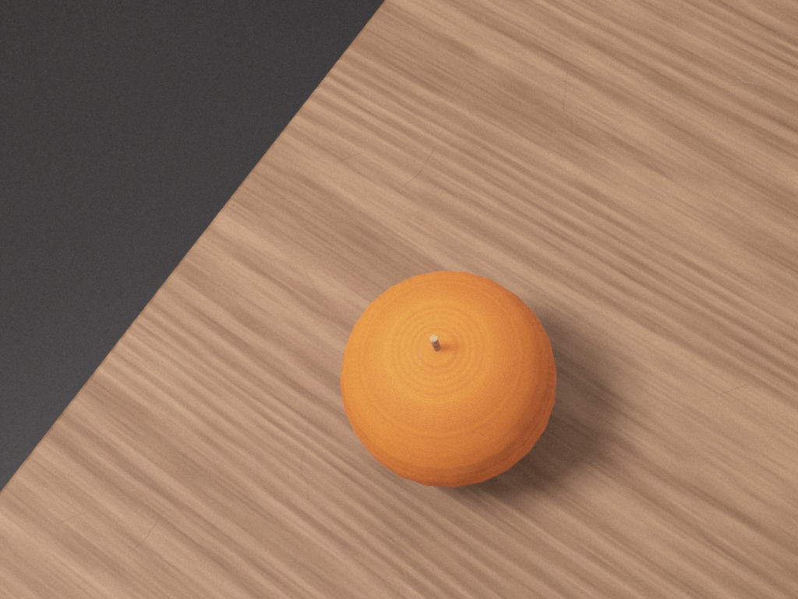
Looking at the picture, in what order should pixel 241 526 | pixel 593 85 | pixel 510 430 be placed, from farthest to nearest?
pixel 593 85 > pixel 241 526 > pixel 510 430

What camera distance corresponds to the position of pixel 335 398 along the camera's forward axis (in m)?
0.53

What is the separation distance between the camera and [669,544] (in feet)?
1.60

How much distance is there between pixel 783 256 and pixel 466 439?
15.7cm

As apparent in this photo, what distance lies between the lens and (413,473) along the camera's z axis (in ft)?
1.53

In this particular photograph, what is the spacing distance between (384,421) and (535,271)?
0.359 feet

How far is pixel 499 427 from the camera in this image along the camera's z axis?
1.482 feet

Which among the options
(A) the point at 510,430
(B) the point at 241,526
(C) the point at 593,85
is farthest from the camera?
(C) the point at 593,85

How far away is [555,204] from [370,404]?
5.20 inches

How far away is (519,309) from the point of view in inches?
18.39

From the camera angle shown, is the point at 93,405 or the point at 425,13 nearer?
the point at 93,405

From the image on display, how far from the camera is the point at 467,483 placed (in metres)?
0.47

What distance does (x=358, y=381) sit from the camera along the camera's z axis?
0.46m

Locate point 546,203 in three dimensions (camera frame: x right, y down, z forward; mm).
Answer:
(60, -39, 541)

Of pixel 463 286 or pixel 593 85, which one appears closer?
pixel 463 286

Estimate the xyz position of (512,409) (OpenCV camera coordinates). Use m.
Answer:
(0.038, 0.037, 0.452)

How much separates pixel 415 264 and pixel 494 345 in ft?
0.31

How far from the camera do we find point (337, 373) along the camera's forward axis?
52.8 cm

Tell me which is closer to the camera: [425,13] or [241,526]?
[241,526]

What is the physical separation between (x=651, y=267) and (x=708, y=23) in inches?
4.39

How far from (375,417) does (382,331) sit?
0.03 m

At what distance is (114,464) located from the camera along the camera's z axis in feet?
1.73

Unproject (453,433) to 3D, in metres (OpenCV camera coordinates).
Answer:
(0.018, 0.045, 0.449)
